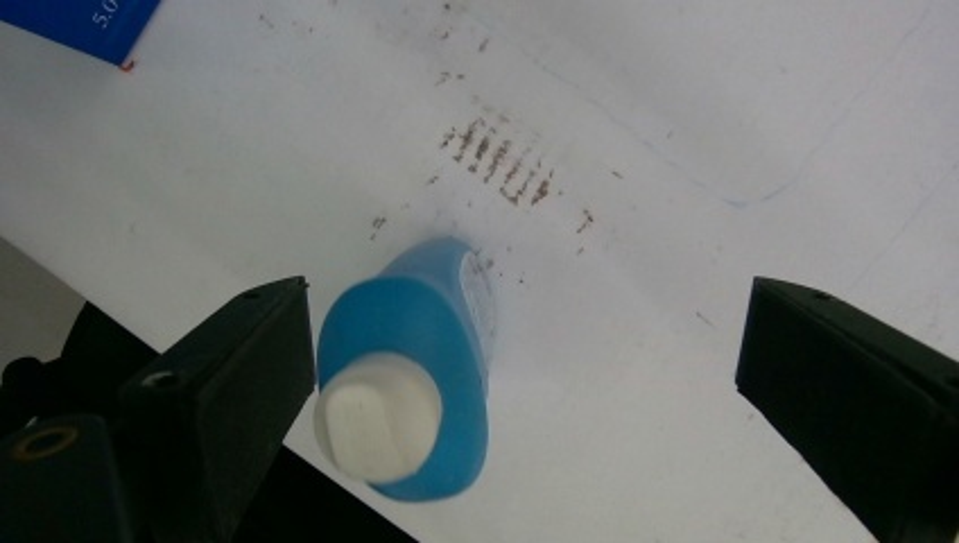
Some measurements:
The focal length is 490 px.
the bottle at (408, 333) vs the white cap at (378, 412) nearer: white cap
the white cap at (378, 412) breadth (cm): 3.2
